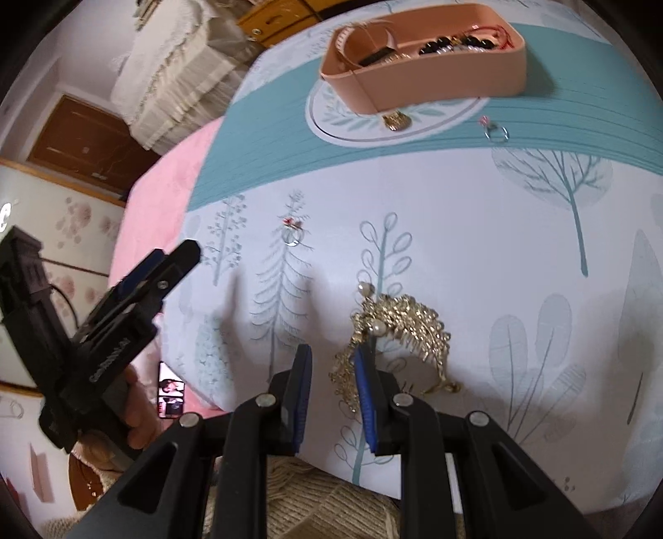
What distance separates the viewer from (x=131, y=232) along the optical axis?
107.6 cm

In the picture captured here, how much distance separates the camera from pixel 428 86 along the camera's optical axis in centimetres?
13.8

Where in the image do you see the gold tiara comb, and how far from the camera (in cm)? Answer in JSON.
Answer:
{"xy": [400, 332], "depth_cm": 14.2}

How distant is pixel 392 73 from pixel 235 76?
132.3 cm

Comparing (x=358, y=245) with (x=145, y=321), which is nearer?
(x=145, y=321)

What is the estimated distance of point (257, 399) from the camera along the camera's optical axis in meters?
0.079

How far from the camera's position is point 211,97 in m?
1.050

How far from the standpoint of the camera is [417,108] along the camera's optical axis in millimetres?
161

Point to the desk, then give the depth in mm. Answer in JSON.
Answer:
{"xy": [518, 232], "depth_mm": 115}

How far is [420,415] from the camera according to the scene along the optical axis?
69 millimetres

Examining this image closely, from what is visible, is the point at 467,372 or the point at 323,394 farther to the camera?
the point at 323,394

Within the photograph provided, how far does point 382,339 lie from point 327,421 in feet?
0.231

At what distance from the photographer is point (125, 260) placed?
1.062 meters

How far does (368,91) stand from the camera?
0.157m

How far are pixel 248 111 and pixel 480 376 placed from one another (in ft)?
1.417

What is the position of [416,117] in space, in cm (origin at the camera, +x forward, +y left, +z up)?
(16.0, -6.6, 13.2)

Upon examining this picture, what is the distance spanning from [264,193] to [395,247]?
0.491 ft

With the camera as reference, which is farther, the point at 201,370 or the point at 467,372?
the point at 201,370

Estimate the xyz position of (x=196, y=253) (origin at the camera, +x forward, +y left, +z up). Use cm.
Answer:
(14.9, 8.9, 2.1)
